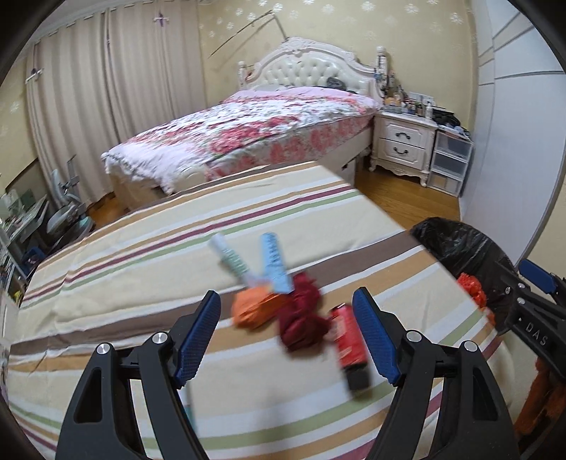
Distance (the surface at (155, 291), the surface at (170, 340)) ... 7.2 inches.
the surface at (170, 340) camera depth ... 2.7 inches.
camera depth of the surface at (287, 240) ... 10.3 inches.
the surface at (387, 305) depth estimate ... 7.1 inches.
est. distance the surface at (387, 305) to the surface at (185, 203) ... 13.7 inches.
